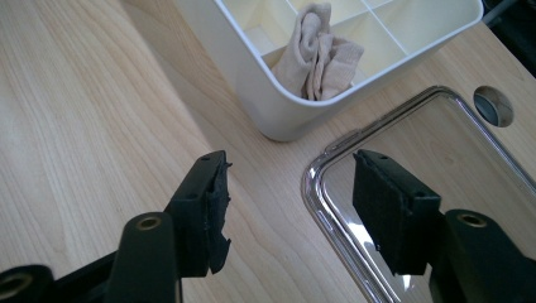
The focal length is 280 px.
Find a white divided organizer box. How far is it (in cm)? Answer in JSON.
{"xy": [408, 27], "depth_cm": 26.5}
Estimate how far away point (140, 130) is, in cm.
20.5
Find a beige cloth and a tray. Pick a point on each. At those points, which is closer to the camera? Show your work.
Beige cloth: pixel (314, 71), depth: about 17.2 cm
Tray: pixel (430, 135), depth: about 25.8 cm
Depths: 17.2 < 25.8
Answer: beige cloth
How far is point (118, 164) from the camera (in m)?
0.194
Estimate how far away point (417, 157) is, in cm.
24.7
